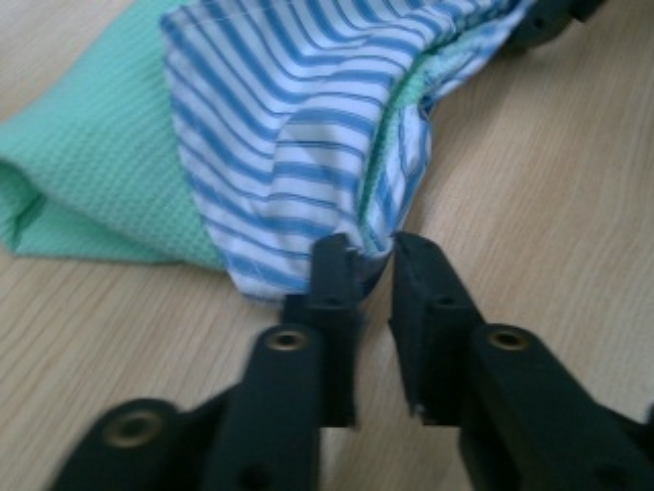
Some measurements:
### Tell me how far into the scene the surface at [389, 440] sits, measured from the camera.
In this image, the depth of the surface at [389, 440] is roughly 11.3 cm.

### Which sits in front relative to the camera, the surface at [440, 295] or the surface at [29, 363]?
In the comparison between the surface at [440, 295] and the surface at [29, 363], the closer to the camera is the surface at [440, 295].

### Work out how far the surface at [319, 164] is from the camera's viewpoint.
The surface at [319, 164] sits 11.8 cm from the camera.

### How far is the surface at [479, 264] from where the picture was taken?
The surface at [479, 264] appears at a camera distance of 13.3 cm.

